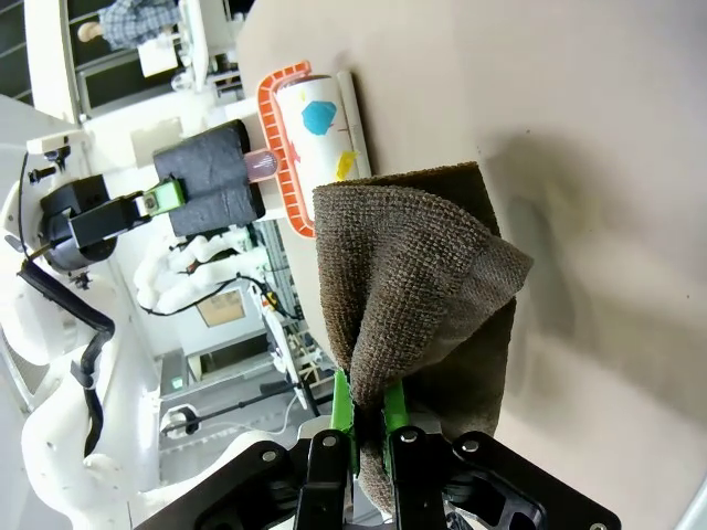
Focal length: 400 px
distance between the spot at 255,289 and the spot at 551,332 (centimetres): 253.4
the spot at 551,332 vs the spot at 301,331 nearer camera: spot at 551,332
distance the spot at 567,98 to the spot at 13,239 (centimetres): 47.7
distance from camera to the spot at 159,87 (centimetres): 462.6
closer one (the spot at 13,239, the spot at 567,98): spot at 567,98
